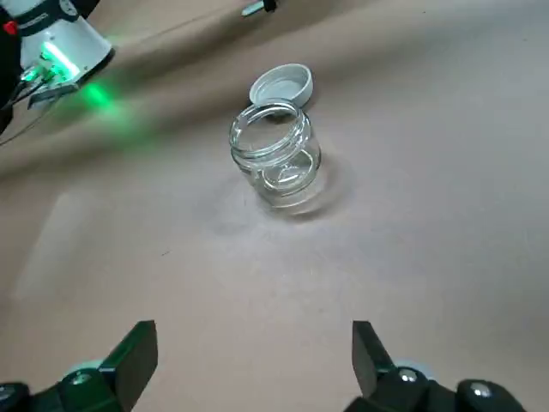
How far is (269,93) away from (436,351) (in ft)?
1.180

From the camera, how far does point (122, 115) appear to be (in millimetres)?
597

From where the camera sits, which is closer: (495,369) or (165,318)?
(495,369)

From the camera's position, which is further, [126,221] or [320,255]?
[126,221]

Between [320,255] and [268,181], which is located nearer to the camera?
[320,255]

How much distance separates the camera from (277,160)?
0.313 m

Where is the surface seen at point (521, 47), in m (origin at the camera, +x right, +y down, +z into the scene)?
(0.259, -0.168, 0.347)

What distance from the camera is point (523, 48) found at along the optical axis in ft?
1.133

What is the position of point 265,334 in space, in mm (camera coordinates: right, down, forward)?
(-8, 104, 272)

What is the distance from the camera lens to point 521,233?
0.804ft

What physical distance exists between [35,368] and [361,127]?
1.394ft

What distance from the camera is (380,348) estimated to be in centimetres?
11.7

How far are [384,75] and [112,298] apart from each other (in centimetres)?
40.4

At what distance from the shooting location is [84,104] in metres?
0.693

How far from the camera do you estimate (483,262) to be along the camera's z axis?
0.243 metres

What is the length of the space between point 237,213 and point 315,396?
0.633 ft

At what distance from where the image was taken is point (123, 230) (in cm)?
41.2
